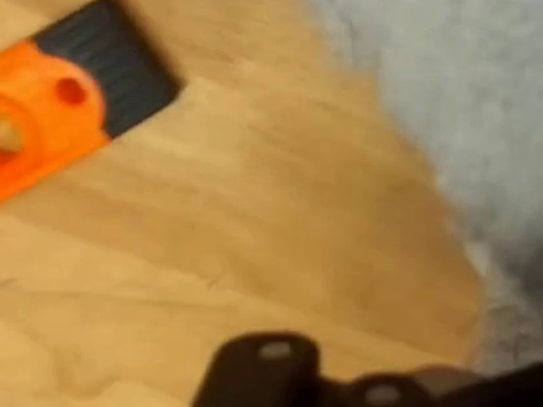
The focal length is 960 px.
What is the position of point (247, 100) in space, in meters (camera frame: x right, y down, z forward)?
(-0.007, -0.036, 0.341)

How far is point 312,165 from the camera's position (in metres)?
0.349

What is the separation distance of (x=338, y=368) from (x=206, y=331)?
5.3 centimetres

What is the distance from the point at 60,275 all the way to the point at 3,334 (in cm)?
3.6

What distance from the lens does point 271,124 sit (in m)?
0.344

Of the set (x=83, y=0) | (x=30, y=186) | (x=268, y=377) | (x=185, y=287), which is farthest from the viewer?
(x=185, y=287)

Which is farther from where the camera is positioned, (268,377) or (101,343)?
(101,343)

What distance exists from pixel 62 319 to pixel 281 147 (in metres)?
0.112

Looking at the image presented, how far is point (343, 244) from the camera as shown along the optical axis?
0.362m

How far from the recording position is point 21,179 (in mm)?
350

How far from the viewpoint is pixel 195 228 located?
366mm

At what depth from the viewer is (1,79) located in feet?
1.090

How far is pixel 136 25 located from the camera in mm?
333

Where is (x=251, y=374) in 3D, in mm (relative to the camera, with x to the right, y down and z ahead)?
(-2, 21, 123)

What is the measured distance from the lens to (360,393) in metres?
0.121

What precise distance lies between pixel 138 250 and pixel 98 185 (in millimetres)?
29

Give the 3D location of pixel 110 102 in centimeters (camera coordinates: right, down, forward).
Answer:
(-5.0, -3.3, 32.9)

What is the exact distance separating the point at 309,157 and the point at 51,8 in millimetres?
96

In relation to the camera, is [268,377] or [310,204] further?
[310,204]

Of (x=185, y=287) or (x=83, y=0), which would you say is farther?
(x=185, y=287)

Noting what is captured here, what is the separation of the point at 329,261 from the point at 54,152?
0.103m

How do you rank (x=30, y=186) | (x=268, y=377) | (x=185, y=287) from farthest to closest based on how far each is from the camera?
(x=185, y=287)
(x=30, y=186)
(x=268, y=377)

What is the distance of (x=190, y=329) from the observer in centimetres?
38.7
